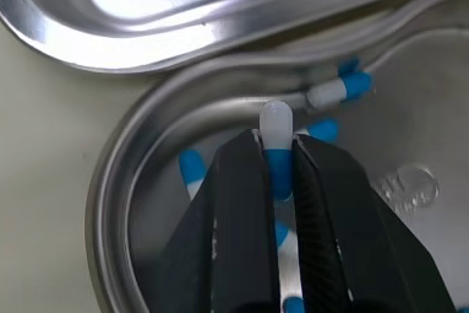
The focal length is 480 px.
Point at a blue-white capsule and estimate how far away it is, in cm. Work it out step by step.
Location: (349, 87)
Endpoints: (308, 99), (372, 80)
Apparent size = sqrt((372 - 308)^2 + (99 - 80)^2) = 67 px
Actual size ≈ 2.4 cm
Depth = focal length * actual size / apparent size = 480 * 2.4 / 67 = 17.2 cm
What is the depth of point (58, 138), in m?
0.159
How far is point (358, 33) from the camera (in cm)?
15.6
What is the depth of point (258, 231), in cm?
6.7
